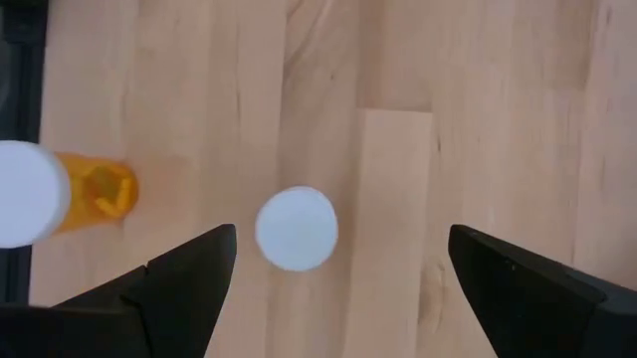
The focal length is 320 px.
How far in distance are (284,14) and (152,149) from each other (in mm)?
115

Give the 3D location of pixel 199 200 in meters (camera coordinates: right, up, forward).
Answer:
(-0.071, -0.012, 0.195)

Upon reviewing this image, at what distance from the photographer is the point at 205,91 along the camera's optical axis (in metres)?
0.195

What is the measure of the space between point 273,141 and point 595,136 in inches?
7.69

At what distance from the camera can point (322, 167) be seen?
19.4 centimetres

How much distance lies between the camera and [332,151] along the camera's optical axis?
0.194m

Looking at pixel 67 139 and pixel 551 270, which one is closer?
pixel 551 270

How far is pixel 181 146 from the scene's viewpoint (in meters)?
0.195

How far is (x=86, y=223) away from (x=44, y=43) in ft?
0.398

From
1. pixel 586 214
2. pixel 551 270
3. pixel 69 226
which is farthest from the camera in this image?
pixel 586 214

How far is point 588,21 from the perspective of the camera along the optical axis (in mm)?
194

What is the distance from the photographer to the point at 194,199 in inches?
7.66

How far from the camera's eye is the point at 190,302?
0.076 m

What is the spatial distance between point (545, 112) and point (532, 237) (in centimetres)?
7.6

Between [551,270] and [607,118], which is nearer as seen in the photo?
[551,270]

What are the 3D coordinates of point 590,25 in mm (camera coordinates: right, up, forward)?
(166, 95, 194)

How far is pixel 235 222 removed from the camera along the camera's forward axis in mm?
194
